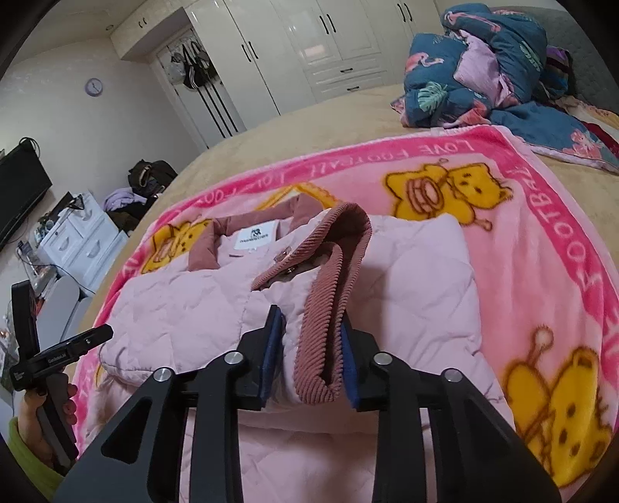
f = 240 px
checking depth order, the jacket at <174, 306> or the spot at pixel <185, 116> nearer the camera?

The jacket at <174, 306> is closer.

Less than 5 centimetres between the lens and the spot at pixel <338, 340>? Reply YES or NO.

NO

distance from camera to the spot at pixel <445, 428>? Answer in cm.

4.7 centimetres or so.

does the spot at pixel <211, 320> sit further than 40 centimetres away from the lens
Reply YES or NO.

NO

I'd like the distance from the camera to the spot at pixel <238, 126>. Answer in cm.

Its depth is about 277.2 centimetres.

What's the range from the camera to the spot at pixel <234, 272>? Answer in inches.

That's 9.7 inches.

